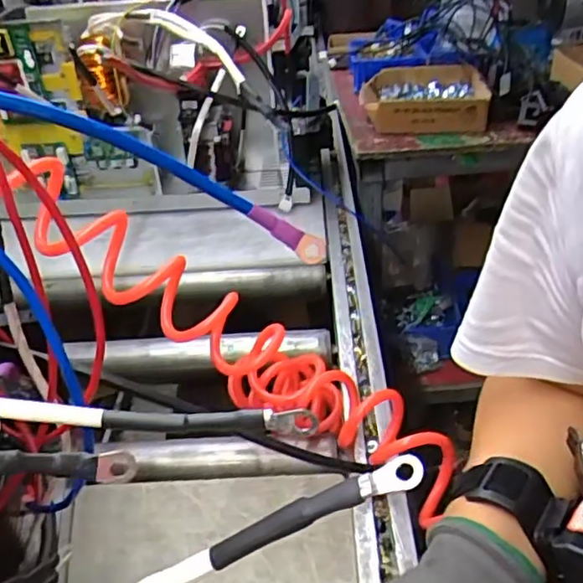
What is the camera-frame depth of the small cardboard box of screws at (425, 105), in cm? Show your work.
Edges: (358, 101), (491, 98)
Real size across the line of sight ≈ 22.4 cm
Size in pixels = √((491 - 358)² + (101 - 98)²) = 133 px
Focal length ≈ 620 px
Distance = focal length · real size / size in pixels = 620 · 22.4 / 133 = 104.4 cm
